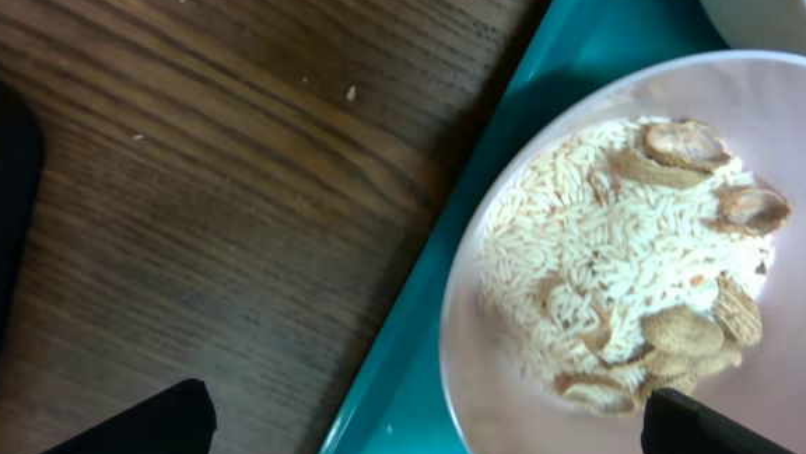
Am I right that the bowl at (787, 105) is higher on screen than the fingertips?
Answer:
yes
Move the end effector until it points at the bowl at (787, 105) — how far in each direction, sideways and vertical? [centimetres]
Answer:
right 8.1 centimetres; up 5.6 centimetres
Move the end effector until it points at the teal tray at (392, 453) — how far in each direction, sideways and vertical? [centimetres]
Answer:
left 1.2 centimetres; down 6.4 centimetres
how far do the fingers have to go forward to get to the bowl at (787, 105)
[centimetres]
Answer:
3.4 centimetres
